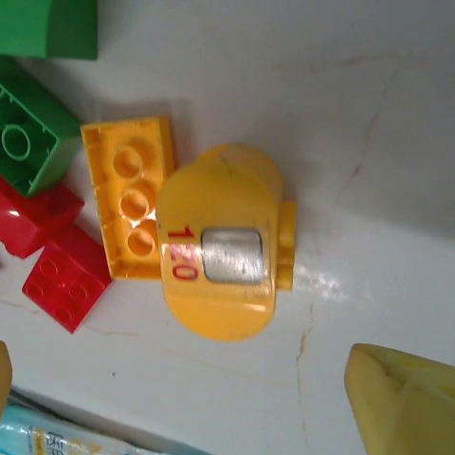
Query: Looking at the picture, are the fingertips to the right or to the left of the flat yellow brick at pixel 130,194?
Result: Right
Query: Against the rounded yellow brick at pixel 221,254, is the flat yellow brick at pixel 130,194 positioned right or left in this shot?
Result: Left
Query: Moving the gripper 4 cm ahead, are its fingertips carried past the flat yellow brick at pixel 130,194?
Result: Nope
